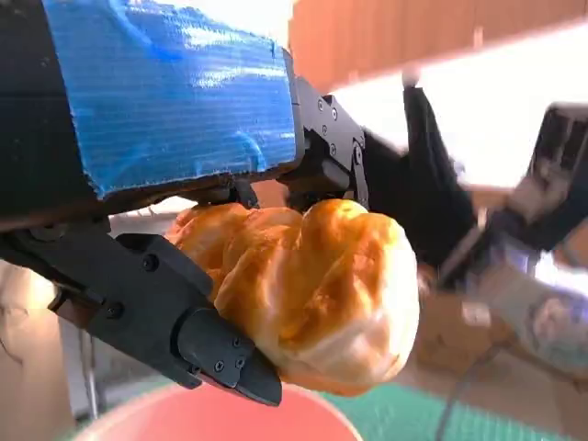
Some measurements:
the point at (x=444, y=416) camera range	369mm
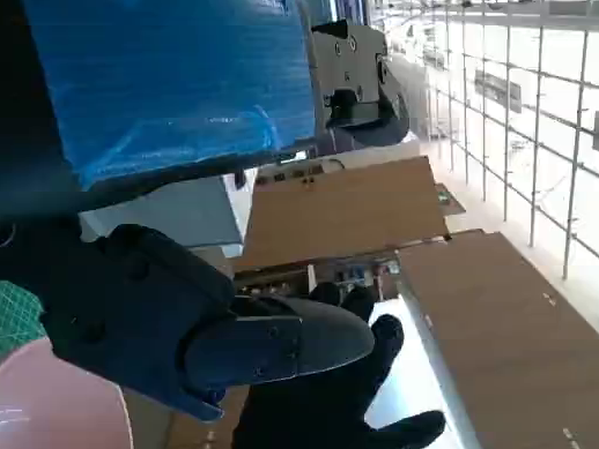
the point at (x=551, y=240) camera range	3242mm
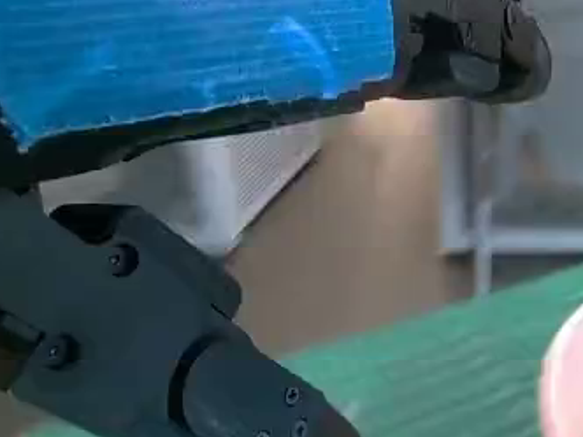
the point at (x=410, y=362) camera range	405mm
